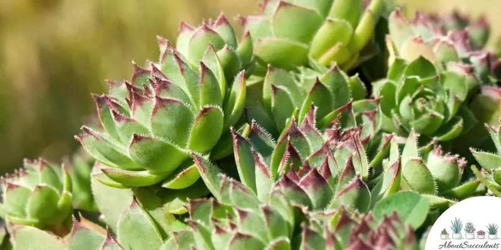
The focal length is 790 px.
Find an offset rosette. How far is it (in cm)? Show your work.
Location: (164, 121)
Edge pixels: (95, 175), (243, 71)
Size in pixels = √((243 − 95)² + (175 − 71)²) = 181 px
Physical size ≈ 5.9 cm
Distance = focal length × physical size / size in pixels = 790 × 5.9 / 181 = 25.8 cm
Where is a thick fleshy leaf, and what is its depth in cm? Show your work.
Location: (134, 177)
Edge pixels: (101, 170), (168, 175)
Size in pixels = √((168 − 101)² + (175 − 170)²) = 67 px
Physical size ≈ 2.2 cm
Distance = focal length × physical size / size in pixels = 790 × 2.2 / 67 = 25.9 cm
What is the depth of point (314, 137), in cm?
24.5
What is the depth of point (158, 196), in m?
0.27
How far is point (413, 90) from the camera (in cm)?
29.6
